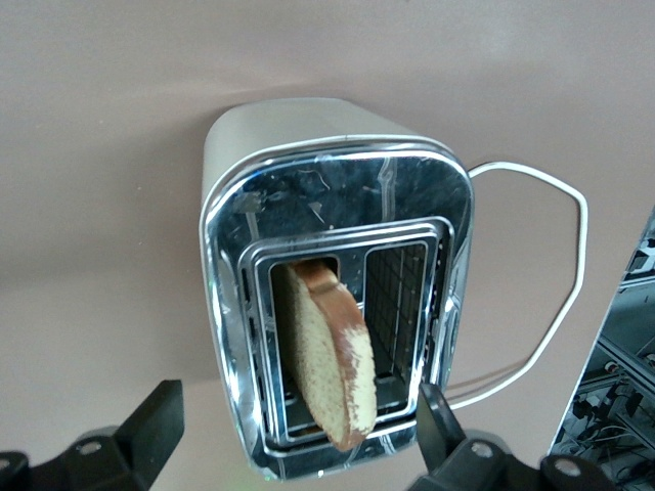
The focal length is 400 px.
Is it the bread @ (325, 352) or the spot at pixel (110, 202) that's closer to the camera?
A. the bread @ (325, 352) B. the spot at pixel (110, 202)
A.
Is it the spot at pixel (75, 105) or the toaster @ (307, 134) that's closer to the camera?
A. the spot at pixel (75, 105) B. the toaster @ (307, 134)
B.
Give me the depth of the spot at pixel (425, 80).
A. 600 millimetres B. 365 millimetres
B.
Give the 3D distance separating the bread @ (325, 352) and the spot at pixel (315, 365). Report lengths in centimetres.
2.1 centimetres
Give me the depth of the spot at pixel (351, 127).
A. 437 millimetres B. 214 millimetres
B.
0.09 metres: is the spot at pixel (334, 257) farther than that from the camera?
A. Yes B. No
A.
